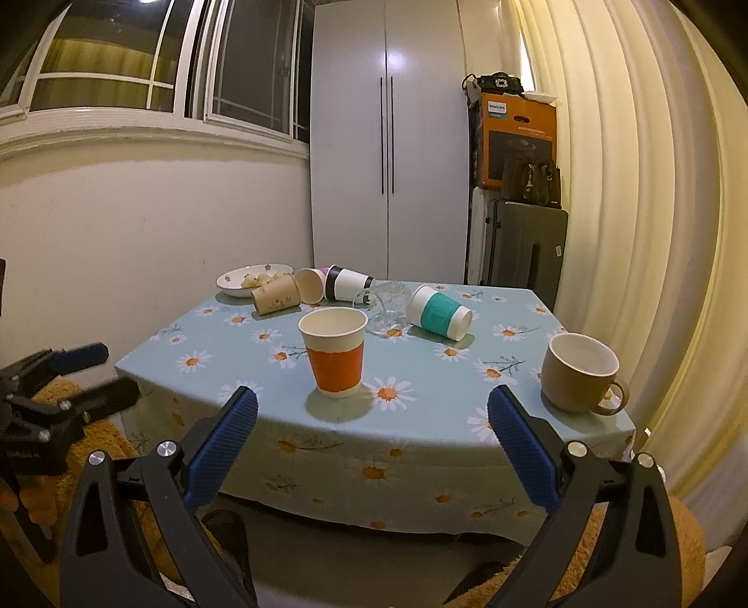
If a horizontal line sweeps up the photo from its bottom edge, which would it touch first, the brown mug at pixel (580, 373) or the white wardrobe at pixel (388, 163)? the brown mug
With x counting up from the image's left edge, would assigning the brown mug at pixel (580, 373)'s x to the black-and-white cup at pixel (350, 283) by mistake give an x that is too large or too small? too large
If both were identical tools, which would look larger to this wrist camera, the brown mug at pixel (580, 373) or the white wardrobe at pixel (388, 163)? the brown mug
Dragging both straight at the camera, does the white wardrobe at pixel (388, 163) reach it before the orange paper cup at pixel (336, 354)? no
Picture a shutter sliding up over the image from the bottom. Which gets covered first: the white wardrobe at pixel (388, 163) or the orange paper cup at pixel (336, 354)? the orange paper cup
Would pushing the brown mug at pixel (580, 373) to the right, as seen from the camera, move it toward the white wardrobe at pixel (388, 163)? no
